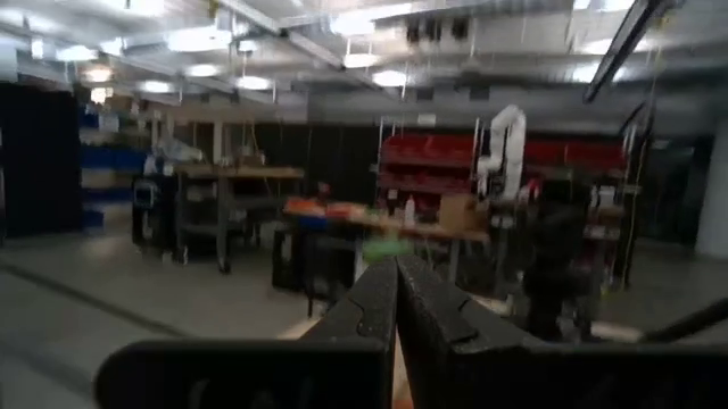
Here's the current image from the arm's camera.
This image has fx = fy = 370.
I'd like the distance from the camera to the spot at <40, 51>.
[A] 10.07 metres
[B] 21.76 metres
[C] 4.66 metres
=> C
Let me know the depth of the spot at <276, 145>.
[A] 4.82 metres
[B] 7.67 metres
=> A
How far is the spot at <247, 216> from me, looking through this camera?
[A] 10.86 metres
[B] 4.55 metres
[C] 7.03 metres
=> B
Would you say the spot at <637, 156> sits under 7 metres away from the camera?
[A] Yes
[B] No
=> A
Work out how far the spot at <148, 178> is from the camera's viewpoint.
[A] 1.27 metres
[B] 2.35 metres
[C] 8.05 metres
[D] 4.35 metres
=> D
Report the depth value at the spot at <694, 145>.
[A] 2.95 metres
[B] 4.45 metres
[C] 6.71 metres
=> B
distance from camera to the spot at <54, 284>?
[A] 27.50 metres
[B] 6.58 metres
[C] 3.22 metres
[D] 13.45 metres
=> C
